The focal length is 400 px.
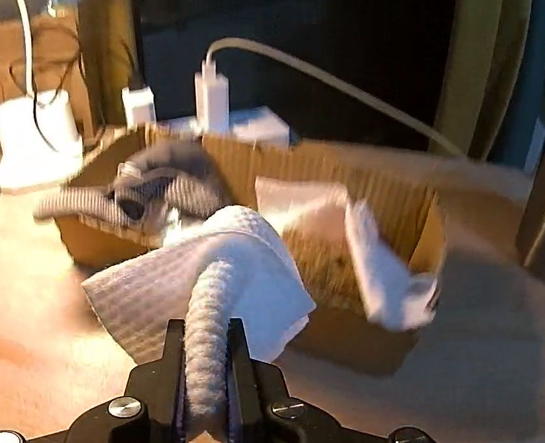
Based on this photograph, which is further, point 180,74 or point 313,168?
point 180,74

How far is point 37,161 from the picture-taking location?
38.1cm

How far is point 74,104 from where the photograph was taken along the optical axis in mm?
423

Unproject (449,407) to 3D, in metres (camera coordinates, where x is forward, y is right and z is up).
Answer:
(0.216, 0.117, -0.114)

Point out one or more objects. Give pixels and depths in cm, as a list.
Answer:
- white waffle-textured cloth (202, 288): 11.3 cm
- cardboard box (370, 320): 17.7 cm

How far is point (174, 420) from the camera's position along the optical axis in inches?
2.91

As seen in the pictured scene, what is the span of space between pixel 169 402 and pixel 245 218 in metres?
0.072

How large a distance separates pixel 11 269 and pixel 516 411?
0.399 metres

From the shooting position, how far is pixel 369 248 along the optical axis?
21.4 cm

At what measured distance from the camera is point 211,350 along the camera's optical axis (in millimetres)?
98

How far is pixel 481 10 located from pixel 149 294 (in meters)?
0.857

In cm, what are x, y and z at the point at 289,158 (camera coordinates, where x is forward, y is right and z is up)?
(30.7, 1.4, 4.8)

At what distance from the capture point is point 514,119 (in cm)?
82.7

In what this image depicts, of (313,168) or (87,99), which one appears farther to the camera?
(87,99)

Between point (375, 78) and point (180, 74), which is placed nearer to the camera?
point (180, 74)

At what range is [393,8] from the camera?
2.657ft

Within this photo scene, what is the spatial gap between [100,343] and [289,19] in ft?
2.543

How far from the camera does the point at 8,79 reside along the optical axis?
0.370m
